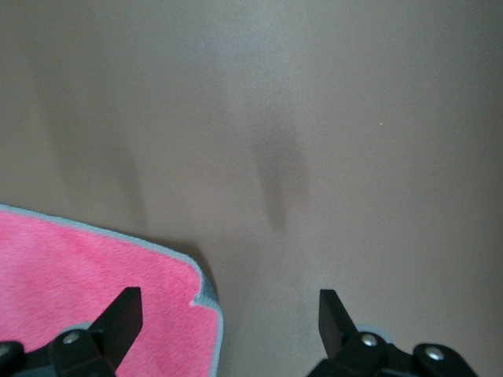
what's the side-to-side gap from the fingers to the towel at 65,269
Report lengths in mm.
117 mm left

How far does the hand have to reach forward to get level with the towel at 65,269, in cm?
4.3 cm

